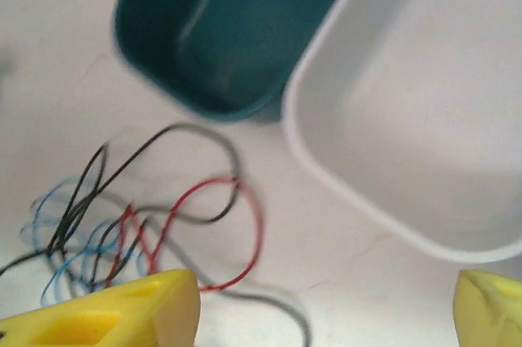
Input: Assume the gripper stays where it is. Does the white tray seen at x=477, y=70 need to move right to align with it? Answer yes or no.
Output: no
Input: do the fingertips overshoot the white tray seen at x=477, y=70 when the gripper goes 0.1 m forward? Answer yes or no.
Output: no
